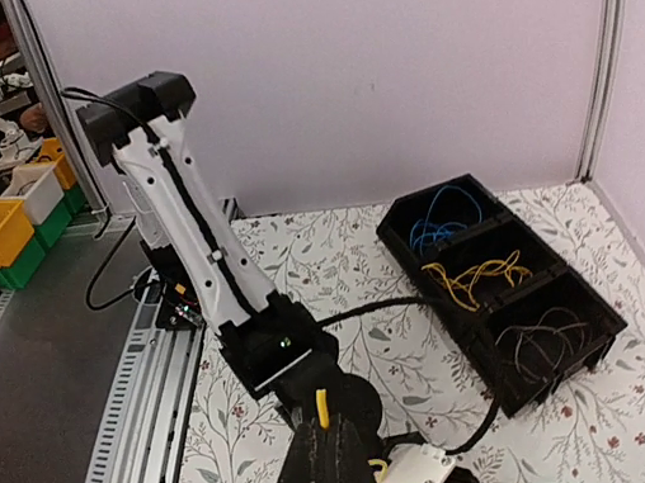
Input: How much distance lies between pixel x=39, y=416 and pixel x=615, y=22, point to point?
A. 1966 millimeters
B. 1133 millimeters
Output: B.
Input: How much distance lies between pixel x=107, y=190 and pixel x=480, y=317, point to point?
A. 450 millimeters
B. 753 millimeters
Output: B.
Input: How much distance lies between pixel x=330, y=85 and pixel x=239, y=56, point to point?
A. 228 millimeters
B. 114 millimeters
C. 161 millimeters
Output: C.
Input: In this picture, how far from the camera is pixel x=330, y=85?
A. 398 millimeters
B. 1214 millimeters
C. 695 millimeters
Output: C.
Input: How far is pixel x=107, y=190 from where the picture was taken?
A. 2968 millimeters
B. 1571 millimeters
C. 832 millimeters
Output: C.
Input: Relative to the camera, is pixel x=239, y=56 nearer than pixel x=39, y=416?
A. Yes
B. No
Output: B.
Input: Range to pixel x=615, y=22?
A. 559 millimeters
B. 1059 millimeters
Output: A.
